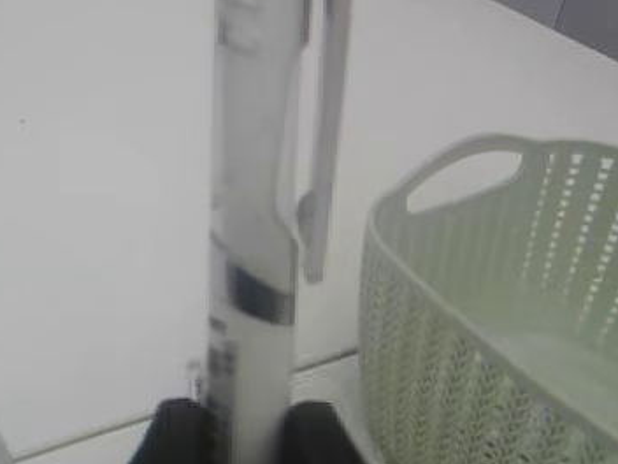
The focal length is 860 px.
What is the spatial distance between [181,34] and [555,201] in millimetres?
372

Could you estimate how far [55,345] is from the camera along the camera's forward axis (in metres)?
0.350

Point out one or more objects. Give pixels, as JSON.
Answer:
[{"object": "clear pen", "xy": [255, 287]}]

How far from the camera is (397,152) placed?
1.769 feet

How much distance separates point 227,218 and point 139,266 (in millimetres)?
309

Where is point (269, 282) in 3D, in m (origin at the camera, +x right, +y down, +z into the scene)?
(-0.005, 0.006, 0.105)

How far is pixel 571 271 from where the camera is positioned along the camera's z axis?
38.8 cm

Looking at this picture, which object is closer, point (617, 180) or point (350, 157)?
point (617, 180)

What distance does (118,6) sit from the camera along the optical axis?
69.2cm

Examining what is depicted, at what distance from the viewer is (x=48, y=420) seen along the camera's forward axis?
0.316 metres

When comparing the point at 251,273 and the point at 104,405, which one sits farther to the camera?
the point at 104,405

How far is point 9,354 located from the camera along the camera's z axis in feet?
1.124

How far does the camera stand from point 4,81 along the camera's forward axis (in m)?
0.551

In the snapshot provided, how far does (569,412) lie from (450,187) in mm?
288

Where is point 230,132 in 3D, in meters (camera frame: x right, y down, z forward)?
(-0.009, -0.012, 0.101)

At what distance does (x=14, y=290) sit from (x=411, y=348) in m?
0.193

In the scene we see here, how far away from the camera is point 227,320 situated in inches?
4.21
